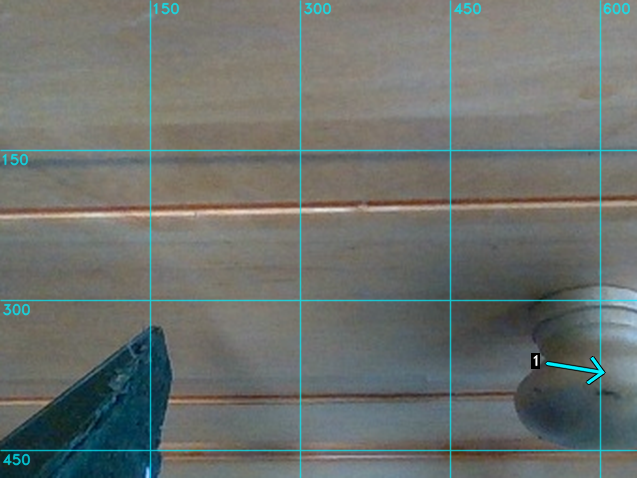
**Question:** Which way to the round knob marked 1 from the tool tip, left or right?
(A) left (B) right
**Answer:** B

